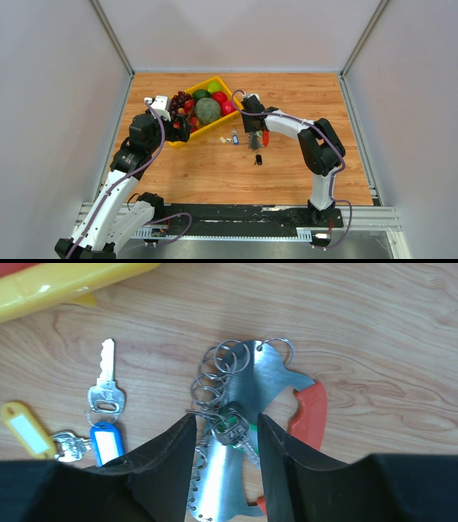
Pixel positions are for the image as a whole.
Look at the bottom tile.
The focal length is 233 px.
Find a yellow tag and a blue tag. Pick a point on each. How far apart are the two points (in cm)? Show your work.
Yellow tag: at (21, 433), depth ~ 16.4 cm
Blue tag: at (108, 446), depth ~ 16.7 cm
Offset in the image plane ~ 6.1 cm
Depth offset = 16.7 - 16.4 = 0.3 cm
Total distance = sqrt(offset in the image plane**2 + depth offset**2) = sqrt(6.1**2 + 0.3**2) = 6.1 cm
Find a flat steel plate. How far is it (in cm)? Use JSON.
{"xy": [253, 376], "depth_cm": 15.9}
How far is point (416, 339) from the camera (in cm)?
15.9
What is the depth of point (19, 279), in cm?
8.5
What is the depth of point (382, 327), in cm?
15.6
